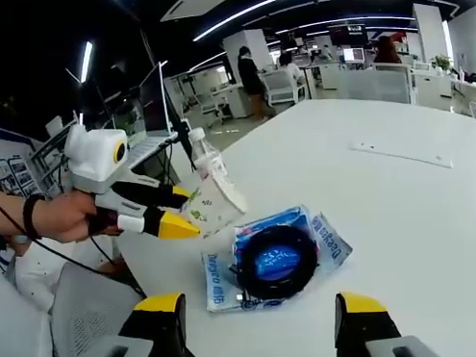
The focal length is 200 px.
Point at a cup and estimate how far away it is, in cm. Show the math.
Pixel: (216, 205)
Edge pixels: (196, 189), (230, 223)
Apparent size = √((230 - 196)² + (223 - 189)²) = 48 px
Real size ≈ 5.5 cm
Distance from the camera = focal length · real size / apparent size = 200 · 5.5 / 48 = 22.9 cm
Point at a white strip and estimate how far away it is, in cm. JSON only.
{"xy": [220, 54], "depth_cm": 455.2}
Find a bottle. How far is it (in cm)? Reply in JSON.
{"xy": [208, 158], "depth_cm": 38.7}
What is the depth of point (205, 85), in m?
4.865
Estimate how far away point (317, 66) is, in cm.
448.6
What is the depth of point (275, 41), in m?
4.192
